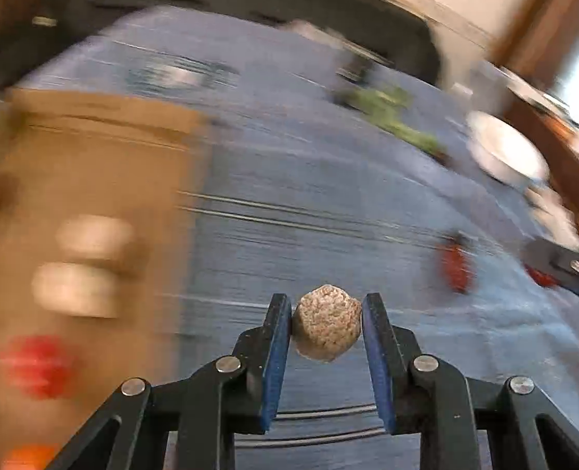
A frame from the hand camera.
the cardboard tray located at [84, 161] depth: 22.0 cm
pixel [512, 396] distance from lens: 5.7 cm
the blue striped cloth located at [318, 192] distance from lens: 28.3 cm
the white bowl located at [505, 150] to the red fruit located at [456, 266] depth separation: 21.9 cm
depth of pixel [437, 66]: 119.1 cm
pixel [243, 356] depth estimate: 8.8 cm
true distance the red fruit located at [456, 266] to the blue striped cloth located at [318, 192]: 13.9 cm
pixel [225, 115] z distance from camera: 31.5 cm
